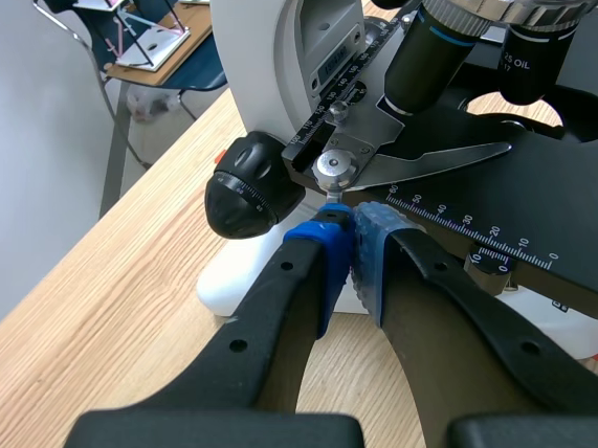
Estimate depth: the spot at (48, 80). Roughly is fine. Reply in plain English. Answer: The camera depth at the spot at (48, 80) is 123 centimetres.
Does the spot at (317, 4) lie farther from the camera than the spot at (370, 385)? Reply YES or NO. Answer: NO
Checking: how far is the spot at (556, 277) from my camera right now? Roughly is fine. Reply in plain English. Answer: The spot at (556, 277) has a depth from the camera of 13 centimetres.
